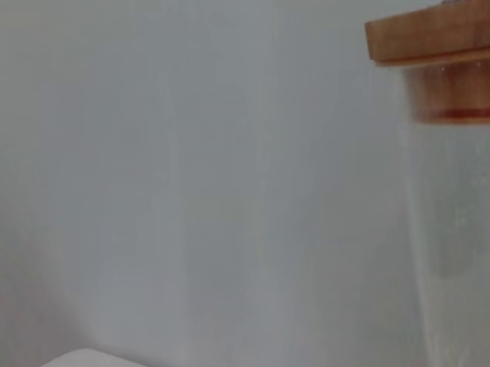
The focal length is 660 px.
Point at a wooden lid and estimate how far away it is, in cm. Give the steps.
Pixel: (479, 23)
Edges: (447, 4), (457, 54)
Apparent size = sqrt((457 - 447)^2 + (54 - 4)^2) = 51 px
Actual size: about 1.3 cm
Depth = focal length * actual size / apparent size = 660 * 1.3 / 51 = 16.8 cm
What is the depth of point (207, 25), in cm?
52.8
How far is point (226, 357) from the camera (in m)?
0.638
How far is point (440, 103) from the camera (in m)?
0.193
